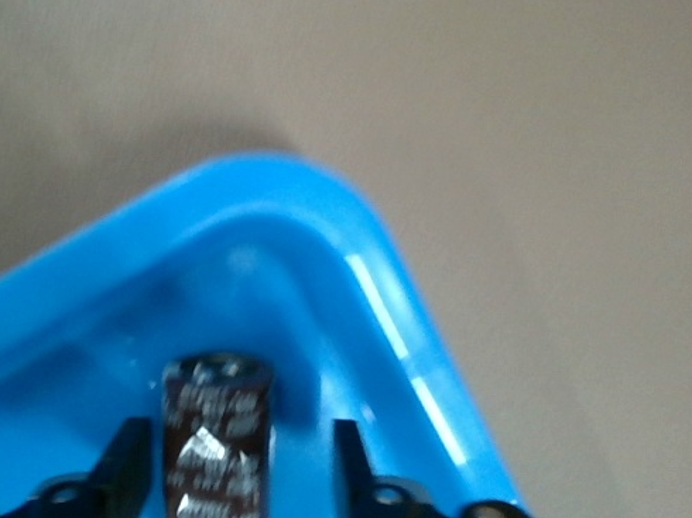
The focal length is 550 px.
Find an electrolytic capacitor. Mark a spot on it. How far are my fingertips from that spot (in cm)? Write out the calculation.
Where the fingertips would meet: at (239, 466), depth: about 16.4 cm
Electrolytic capacitor: at (221, 466), depth: about 13.1 cm
Ahead = object depth - fingertip depth = 13.1 - 16.4 = -3.3 cm
Right of the fingertips: about -0.2 cm
Down from the fingertips: about -1.3 cm
Straight-line distance = sqrt(ahead^2 + right^2 + down^2) = sqrt((-3.3)^2 + (-0.2)^2 + (-1.3)^2) = 3.6 cm
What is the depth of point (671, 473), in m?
0.192
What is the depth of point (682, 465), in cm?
19.2
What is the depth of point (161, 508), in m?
0.158
